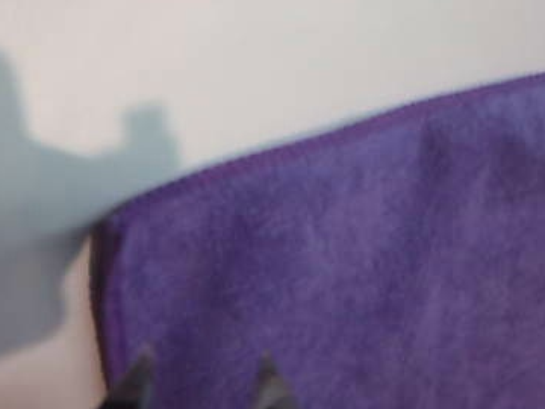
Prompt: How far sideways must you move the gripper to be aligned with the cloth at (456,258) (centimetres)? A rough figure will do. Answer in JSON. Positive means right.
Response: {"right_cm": 6}

